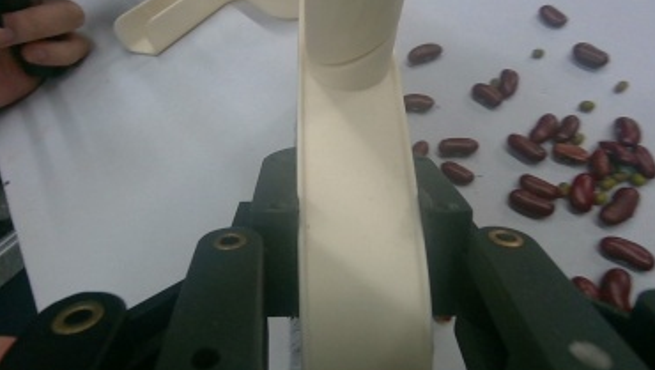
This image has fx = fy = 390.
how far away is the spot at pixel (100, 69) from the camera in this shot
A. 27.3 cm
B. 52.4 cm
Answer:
A
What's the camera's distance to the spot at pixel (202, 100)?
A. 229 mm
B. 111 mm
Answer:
A
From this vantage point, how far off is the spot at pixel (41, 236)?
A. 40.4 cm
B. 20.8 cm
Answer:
B
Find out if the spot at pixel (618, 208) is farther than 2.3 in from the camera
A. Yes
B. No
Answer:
A
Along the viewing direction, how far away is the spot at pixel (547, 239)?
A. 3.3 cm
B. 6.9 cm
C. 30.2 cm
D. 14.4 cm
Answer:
D
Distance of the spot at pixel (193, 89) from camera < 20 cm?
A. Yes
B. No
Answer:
B
